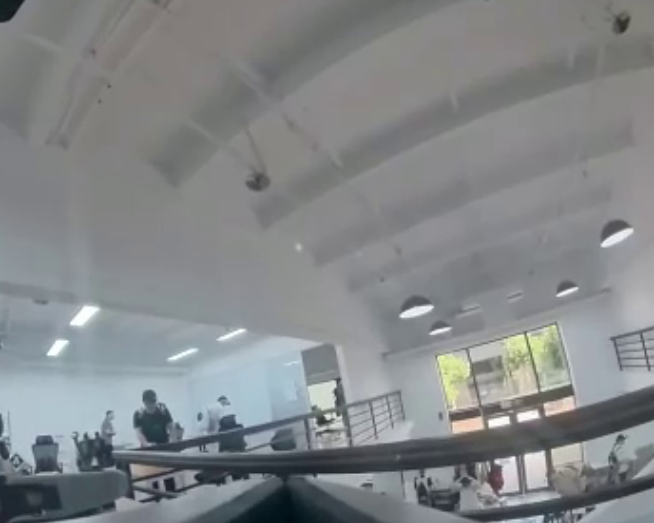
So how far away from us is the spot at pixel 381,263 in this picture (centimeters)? 576.1
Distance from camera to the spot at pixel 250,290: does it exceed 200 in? No.
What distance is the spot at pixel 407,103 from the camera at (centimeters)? 303.5
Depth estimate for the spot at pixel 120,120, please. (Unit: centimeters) 218.2
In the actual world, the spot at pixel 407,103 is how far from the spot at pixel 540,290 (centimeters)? 519.6
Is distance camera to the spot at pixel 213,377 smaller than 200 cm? No.
